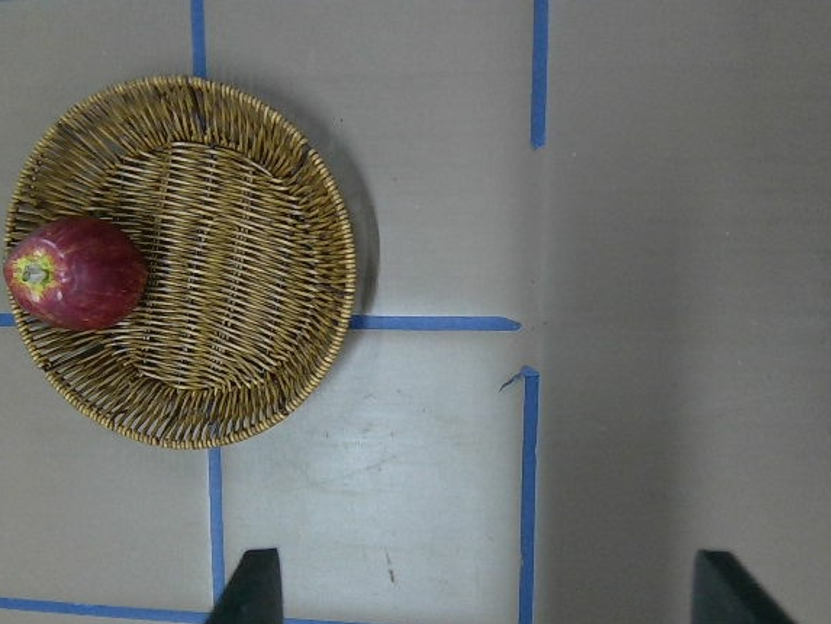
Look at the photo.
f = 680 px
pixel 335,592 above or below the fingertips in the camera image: Below.
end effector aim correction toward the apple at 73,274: Left by 9.4 inches; up by 1.1 inches.
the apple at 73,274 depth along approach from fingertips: 10.7 inches.
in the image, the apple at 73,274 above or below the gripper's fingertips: Above.
